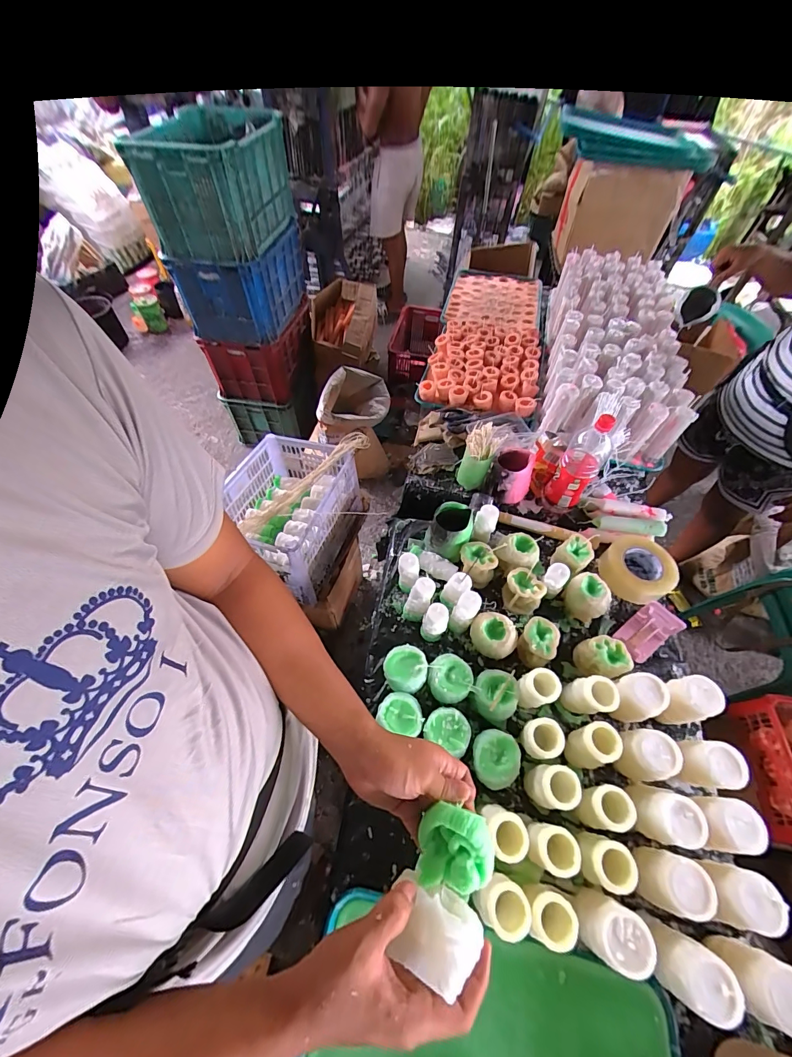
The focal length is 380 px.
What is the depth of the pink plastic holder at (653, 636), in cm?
71.4
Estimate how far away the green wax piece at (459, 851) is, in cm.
35.1
